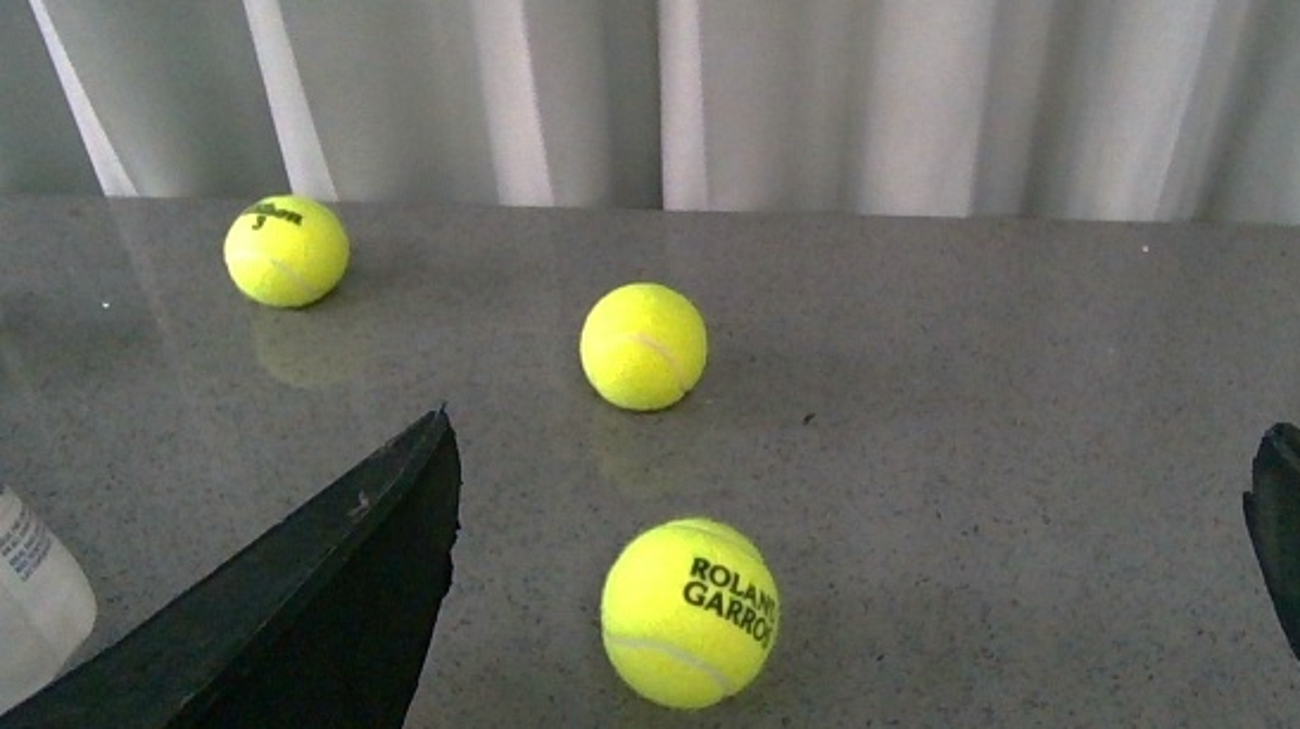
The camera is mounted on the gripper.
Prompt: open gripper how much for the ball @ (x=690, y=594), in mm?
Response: 65 mm

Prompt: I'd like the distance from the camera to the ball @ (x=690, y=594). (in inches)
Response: 13.4 in

